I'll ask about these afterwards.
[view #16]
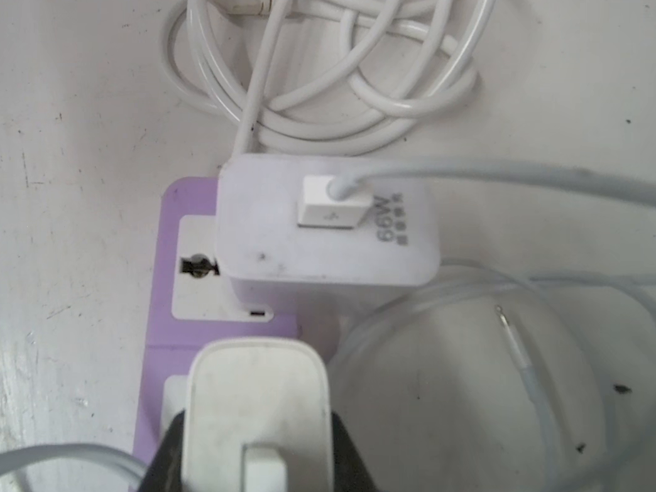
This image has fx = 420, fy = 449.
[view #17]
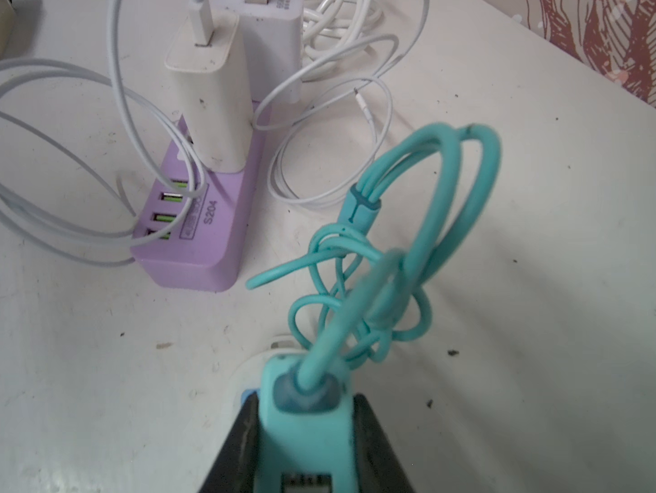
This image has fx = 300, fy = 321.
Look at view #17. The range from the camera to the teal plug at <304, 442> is 7.4cm.
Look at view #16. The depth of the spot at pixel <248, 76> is 19.7cm.
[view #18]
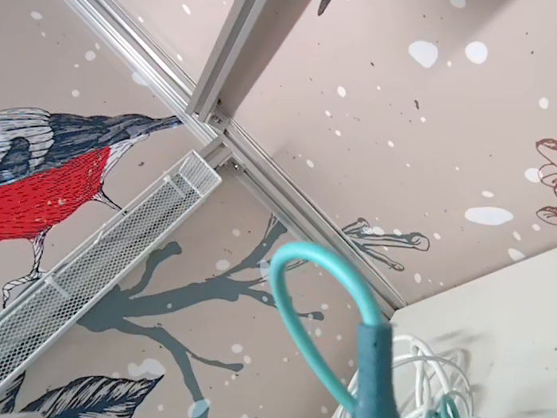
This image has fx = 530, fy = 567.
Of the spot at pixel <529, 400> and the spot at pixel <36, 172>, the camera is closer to the spot at pixel <529, 400>.
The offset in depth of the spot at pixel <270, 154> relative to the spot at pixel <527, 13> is 37.6cm.
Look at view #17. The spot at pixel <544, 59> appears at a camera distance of 30.3cm.
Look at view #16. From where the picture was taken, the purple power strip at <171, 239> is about 14.7cm away.
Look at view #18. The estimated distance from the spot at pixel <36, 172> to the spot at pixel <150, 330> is 23.9cm.
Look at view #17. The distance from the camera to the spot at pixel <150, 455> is 13.3cm.
